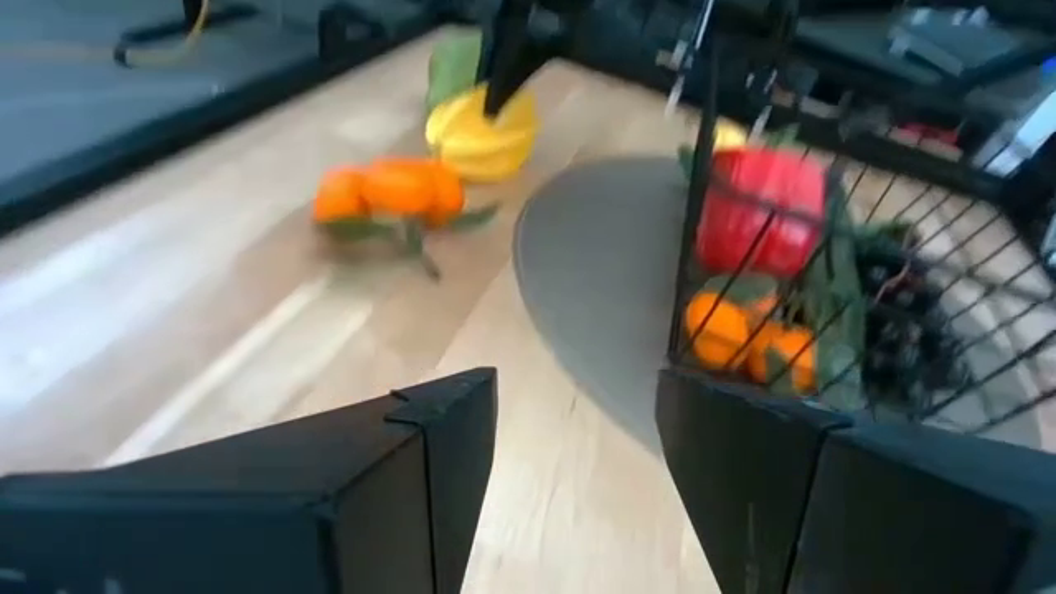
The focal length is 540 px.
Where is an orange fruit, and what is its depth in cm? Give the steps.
Location: (720, 329)
Edge pixels: (716, 294), (716, 368)
Size in the image = 368 − 294 = 74 px
Physical size ≈ 4.4 cm
Distance from the camera = focal length × physical size / size in the image = 540 × 4.4 / 74 = 32.1 cm
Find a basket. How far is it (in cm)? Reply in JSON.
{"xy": [870, 286], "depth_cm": 35.0}
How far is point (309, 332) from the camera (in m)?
0.287
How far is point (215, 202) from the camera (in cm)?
34.7
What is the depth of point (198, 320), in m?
0.277
